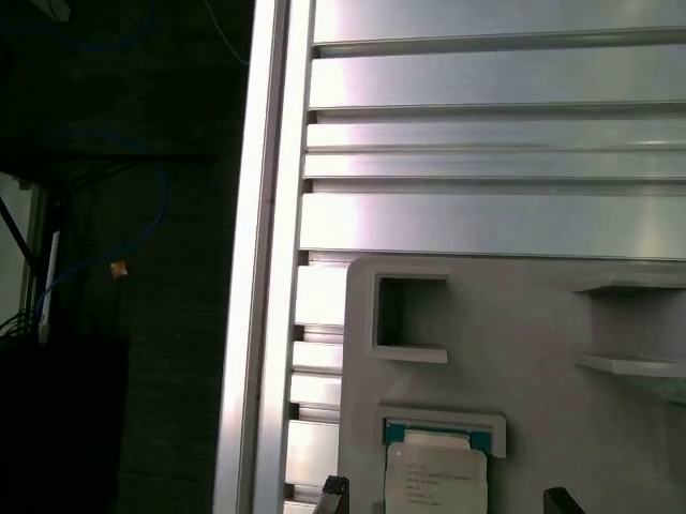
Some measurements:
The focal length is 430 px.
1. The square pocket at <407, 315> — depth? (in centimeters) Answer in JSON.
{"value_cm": 20.7}
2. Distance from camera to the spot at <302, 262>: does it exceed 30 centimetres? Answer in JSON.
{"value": false}
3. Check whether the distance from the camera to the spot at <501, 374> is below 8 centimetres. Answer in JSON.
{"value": false}
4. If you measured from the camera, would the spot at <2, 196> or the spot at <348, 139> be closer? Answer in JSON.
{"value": "spot at <348, 139>"}
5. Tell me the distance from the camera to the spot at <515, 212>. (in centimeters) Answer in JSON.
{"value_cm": 21.2}
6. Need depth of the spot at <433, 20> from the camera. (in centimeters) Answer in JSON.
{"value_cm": 22.4}
